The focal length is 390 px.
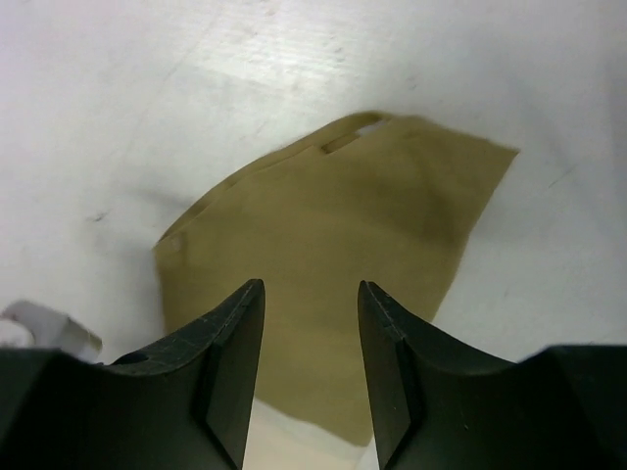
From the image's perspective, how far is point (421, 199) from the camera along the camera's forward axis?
0.686 ft

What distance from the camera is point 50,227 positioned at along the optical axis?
0.256m

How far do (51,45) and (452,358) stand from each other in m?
0.260

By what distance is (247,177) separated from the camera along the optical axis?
22.1 centimetres

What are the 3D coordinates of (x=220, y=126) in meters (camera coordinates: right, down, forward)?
(-0.051, -0.060, 0.215)

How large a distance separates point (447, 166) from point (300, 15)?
0.350 feet

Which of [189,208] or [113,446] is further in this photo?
[189,208]

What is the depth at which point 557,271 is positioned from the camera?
0.210 m

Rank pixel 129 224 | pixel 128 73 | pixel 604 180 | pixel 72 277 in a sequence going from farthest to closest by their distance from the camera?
1. pixel 72 277
2. pixel 129 224
3. pixel 128 73
4. pixel 604 180

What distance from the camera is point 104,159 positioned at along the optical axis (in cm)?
23.3

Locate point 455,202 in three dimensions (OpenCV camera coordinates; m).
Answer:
(0.077, -0.017, 0.207)

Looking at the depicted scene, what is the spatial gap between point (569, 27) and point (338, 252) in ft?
0.510

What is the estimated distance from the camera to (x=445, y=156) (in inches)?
7.87

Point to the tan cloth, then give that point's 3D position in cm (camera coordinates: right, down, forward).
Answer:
[333,246], at (1.3, 0.7, 22.7)

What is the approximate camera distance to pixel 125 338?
0.276 meters

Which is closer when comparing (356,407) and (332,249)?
(332,249)

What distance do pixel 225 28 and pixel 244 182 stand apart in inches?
3.17

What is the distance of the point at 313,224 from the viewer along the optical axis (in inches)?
8.82
